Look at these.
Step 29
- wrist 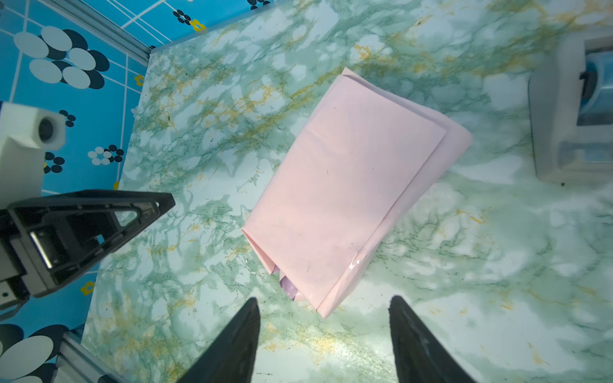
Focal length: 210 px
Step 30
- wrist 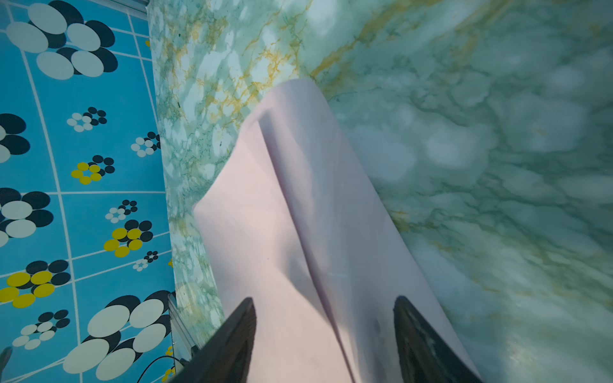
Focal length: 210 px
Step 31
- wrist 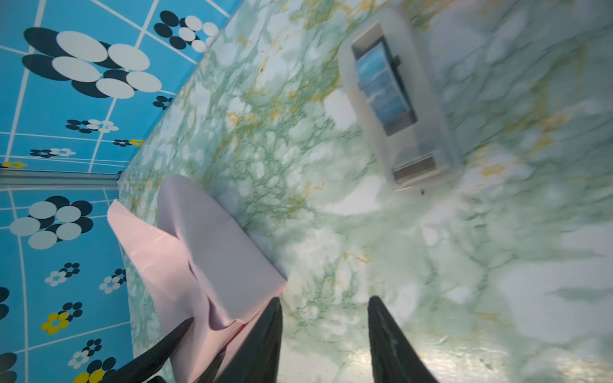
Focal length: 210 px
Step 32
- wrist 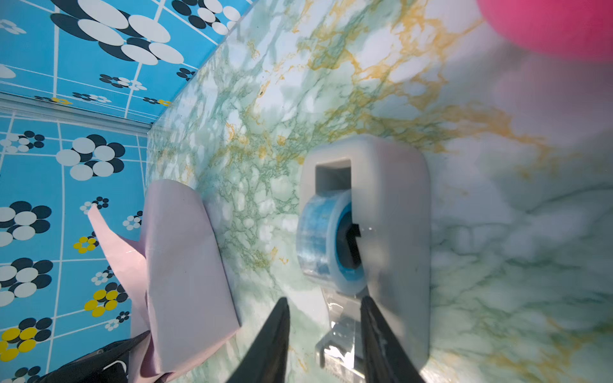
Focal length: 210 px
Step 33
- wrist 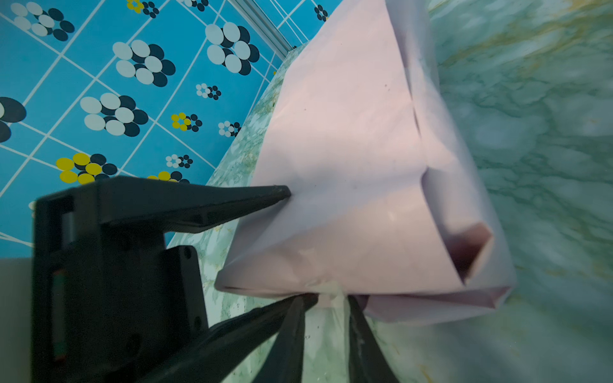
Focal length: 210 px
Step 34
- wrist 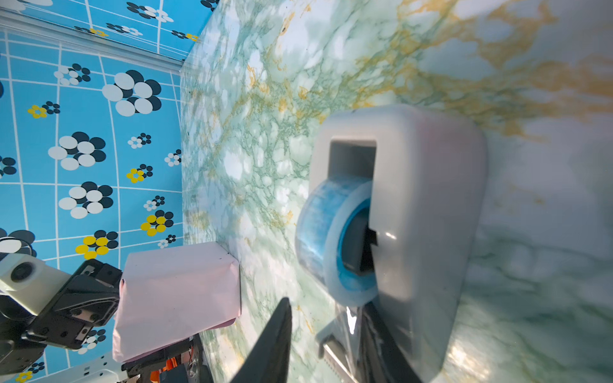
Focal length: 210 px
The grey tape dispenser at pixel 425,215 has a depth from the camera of 0.06 meters.
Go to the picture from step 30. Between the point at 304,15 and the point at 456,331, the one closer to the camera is the point at 456,331.
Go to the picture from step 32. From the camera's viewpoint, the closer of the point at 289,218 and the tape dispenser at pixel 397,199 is the tape dispenser at pixel 397,199.
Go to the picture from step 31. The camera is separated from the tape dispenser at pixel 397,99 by 0.13 meters.
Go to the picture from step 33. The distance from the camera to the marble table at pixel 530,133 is 0.12 meters.
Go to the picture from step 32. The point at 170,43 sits 0.39 meters from the camera.
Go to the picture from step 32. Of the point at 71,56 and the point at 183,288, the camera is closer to the point at 183,288.
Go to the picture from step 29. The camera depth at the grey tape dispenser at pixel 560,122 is 0.19 meters.
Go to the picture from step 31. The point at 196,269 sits 0.22 meters from the camera.
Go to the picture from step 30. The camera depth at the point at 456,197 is 0.12 meters.
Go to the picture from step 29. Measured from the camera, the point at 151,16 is 0.53 meters away.
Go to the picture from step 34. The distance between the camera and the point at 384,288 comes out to 0.08 meters.
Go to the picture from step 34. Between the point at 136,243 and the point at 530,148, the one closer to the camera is the point at 530,148.
